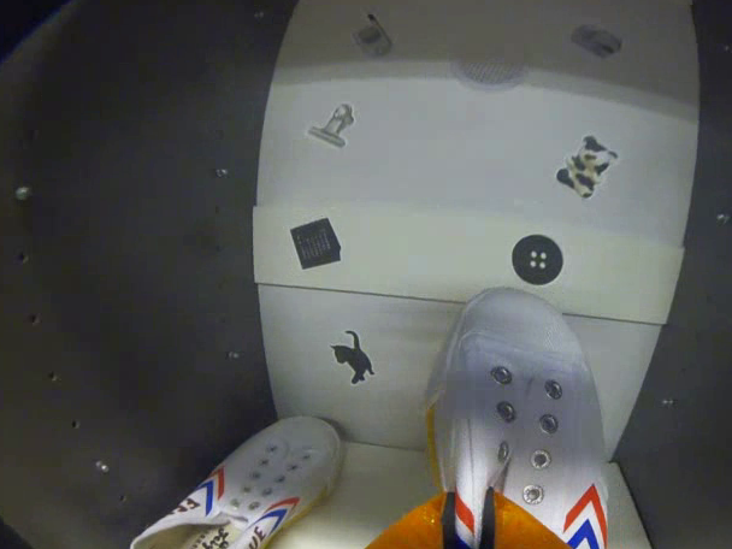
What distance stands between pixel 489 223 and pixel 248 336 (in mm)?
237

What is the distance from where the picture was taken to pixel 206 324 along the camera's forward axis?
0.297 meters

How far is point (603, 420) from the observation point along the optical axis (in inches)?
11.49

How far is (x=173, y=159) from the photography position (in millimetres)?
244

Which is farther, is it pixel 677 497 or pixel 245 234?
pixel 245 234

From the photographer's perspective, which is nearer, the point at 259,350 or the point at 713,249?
the point at 713,249

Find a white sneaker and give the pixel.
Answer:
[519,395]

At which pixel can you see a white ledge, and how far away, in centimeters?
(418, 252), 30.9 centimeters

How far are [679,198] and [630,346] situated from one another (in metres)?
0.151

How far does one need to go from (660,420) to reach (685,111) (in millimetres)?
298

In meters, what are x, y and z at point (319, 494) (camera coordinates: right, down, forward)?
(-0.049, 0.195, 0.271)

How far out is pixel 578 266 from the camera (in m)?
0.273

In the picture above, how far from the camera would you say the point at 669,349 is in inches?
9.27

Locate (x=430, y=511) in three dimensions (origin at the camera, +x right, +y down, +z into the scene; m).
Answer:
(0.017, 0.092, 0.112)

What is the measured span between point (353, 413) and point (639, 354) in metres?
0.275

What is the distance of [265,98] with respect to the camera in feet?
1.050

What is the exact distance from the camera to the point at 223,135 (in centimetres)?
28.7

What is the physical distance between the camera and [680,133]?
221 millimetres

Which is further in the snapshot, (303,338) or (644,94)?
(303,338)
